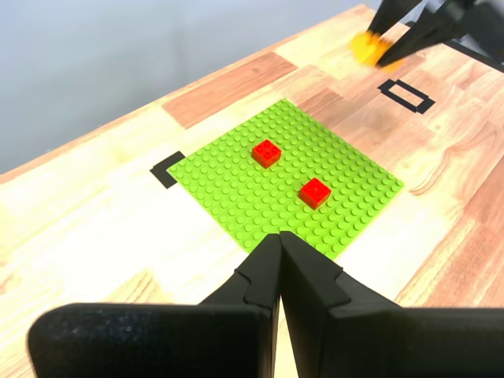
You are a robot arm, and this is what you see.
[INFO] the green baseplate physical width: 0.25m
